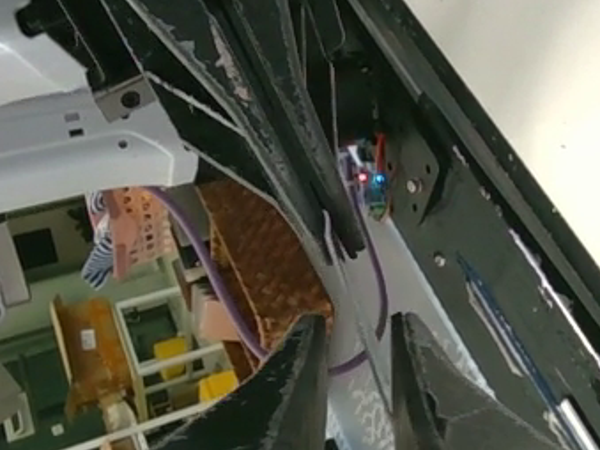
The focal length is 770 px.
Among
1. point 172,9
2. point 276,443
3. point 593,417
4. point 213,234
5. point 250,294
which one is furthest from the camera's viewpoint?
point 213,234

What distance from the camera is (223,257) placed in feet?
2.785

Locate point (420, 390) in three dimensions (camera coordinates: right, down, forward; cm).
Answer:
(1.6, 2.2, 10.0)

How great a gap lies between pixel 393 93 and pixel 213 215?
1.094 ft

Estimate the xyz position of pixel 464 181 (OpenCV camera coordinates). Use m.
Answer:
(0.105, -0.027, 0.477)

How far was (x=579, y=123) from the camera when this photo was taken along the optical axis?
36.3cm

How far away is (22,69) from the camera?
0.339m

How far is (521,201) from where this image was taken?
430mm

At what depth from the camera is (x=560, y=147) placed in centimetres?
38.1

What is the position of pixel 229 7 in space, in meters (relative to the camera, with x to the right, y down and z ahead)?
(-0.016, -0.051, 0.182)

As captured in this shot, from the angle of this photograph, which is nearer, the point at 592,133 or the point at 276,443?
the point at 276,443

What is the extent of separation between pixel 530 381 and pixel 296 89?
33.0 centimetres

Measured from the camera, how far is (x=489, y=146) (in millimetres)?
446

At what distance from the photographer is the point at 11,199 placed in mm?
463

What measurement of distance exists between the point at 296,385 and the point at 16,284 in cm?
90.8

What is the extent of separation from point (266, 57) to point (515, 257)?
300 mm

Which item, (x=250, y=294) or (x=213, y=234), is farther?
(x=213, y=234)

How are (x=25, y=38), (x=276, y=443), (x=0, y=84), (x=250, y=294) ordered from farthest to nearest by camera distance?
1. (x=250, y=294)
2. (x=0, y=84)
3. (x=25, y=38)
4. (x=276, y=443)

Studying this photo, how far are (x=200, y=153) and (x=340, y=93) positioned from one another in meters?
0.319

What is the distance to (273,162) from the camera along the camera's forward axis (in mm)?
182

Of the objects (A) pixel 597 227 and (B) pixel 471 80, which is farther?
(B) pixel 471 80

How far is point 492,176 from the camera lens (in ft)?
1.480

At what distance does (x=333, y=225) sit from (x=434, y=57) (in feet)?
1.057
